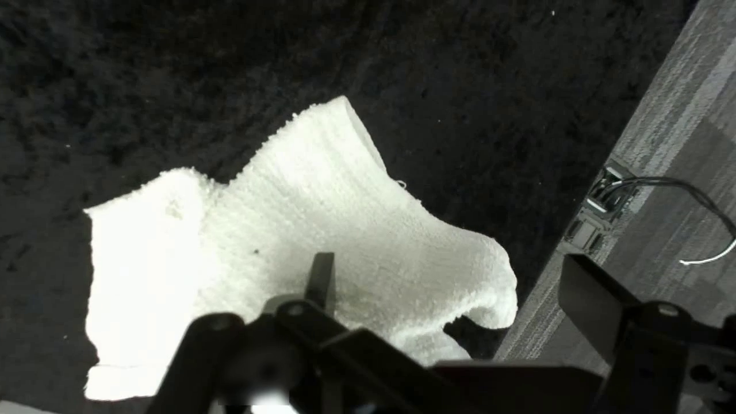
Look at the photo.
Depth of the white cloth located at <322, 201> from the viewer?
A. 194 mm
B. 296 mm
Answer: A
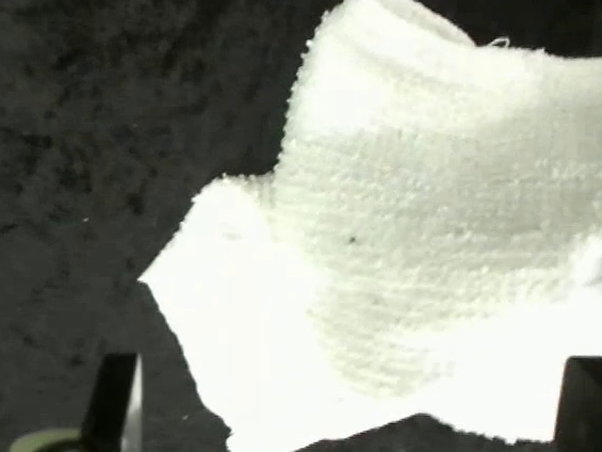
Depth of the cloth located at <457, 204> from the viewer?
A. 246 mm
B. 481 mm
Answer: A
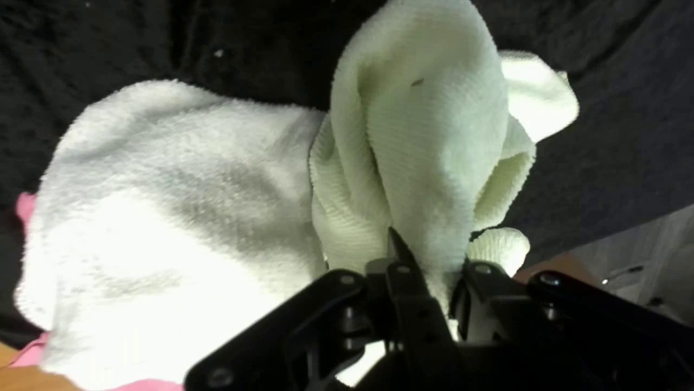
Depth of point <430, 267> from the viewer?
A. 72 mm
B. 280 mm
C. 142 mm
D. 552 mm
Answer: C
